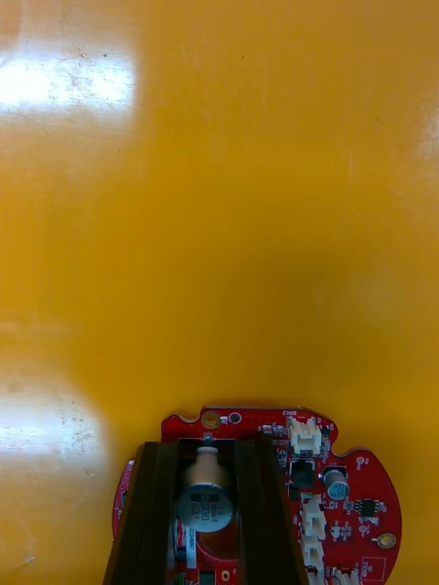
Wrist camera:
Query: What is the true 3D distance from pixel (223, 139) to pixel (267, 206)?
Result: 2.0 cm
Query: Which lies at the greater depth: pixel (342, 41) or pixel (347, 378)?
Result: pixel (347, 378)
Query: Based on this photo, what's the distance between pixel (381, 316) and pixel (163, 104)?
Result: 8.5 cm
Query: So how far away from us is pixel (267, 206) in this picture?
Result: 9.6 cm
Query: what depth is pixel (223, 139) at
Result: 9.0 cm
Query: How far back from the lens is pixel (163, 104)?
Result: 8.7 cm
